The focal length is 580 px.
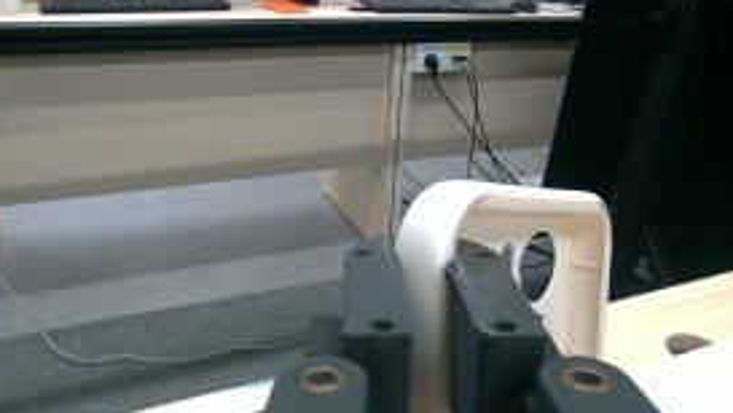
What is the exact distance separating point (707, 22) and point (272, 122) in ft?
3.436

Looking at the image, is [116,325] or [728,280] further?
[116,325]

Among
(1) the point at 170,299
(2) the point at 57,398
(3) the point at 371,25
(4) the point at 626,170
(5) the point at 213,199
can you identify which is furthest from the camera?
(5) the point at 213,199

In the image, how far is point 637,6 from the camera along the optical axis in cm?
131.6

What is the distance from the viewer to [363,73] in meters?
1.609

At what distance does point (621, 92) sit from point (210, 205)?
148.9cm

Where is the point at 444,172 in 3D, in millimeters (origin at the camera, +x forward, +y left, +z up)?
(2412, -320, 134)

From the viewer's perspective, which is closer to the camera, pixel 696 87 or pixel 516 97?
pixel 696 87

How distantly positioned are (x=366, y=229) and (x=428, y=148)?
1.232 ft

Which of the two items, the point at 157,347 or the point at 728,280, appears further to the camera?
the point at 157,347

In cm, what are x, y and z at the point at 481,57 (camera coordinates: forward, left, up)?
(168.9, -32.9, 42.2)

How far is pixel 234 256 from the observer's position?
1.905 meters

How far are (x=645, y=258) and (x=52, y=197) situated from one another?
1.519 meters

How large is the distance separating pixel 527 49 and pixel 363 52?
50.3 cm

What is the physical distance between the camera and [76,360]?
1.437 m

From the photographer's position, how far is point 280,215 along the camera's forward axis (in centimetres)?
218.2

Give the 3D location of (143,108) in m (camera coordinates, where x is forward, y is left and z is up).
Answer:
(1.452, 0.547, 0.239)

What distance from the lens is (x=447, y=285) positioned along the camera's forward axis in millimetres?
101

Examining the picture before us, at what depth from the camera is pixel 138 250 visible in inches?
75.57

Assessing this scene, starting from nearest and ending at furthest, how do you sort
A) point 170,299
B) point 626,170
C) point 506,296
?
1. point 506,296
2. point 626,170
3. point 170,299

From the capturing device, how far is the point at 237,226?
2.098m

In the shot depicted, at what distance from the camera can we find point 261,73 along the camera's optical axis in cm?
151.8

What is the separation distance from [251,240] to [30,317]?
0.702m
